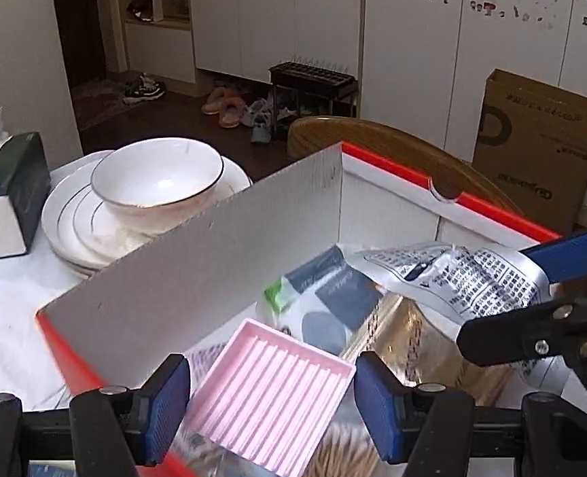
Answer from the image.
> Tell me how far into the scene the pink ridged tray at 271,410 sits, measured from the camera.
0.5 feet
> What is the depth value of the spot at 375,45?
6.4 feet
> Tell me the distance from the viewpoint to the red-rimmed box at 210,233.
1.1 feet
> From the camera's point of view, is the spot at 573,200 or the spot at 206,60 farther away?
the spot at 206,60
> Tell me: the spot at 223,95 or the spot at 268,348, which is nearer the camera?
the spot at 268,348
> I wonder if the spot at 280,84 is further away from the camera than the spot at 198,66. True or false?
false
